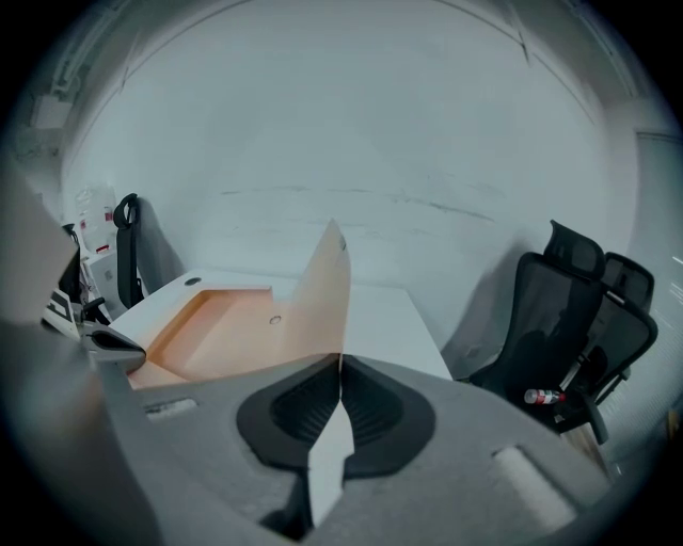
Along the camera's viewing axis, the spot at pixel (473, 214) is 0.472 m out.
Along the optical axis, the spot at pixel (278, 171) is offset behind the spot at pixel (221, 286) by 0.082 m.
Relative to the camera, the spot at pixel (413, 333) sits at a depth of 0.363 m.
Comparing the spot at pixel (370, 131) with the spot at pixel (441, 236), the object at greater depth is the spot at pixel (441, 236).
The image puts the spot at pixel (438, 137) at a depth of 0.381 m.
